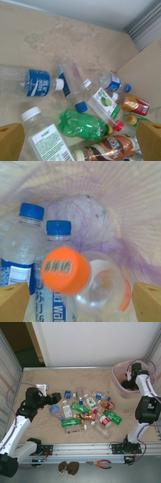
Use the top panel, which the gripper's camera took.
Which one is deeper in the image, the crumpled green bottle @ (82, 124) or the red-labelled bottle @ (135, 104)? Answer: The red-labelled bottle.
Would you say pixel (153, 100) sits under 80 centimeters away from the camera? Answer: Yes.
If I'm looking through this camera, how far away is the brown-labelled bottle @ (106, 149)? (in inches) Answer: 12.2 inches.
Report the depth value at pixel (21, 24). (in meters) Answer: 0.415 meters.
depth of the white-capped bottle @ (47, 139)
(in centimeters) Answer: 25.9 centimeters.
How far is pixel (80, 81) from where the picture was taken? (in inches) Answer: 14.6 inches.
